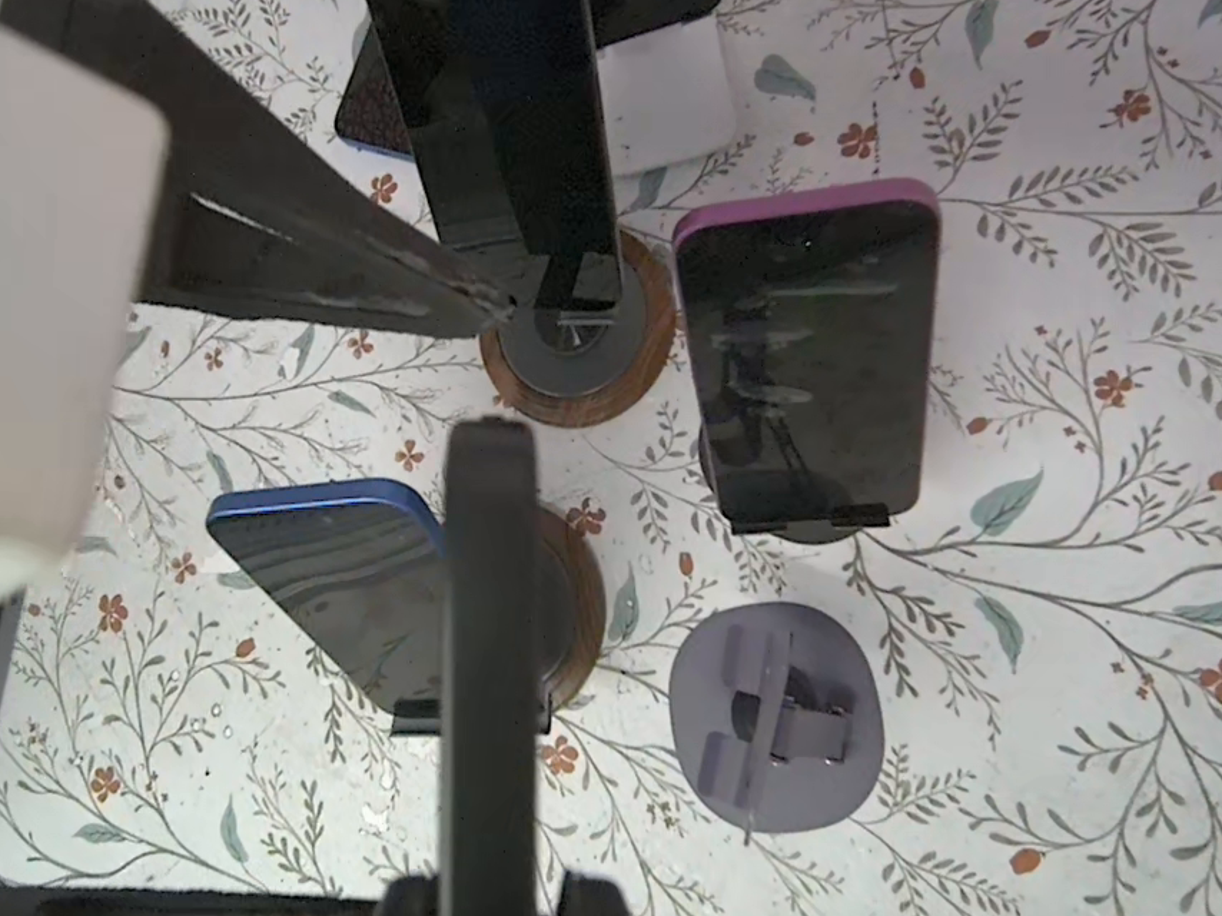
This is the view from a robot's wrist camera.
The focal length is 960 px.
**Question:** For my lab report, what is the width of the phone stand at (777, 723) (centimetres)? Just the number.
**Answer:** 8.2

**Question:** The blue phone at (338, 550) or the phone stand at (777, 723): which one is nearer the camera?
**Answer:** blue phone

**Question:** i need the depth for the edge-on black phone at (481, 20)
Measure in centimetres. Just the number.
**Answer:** 30.0

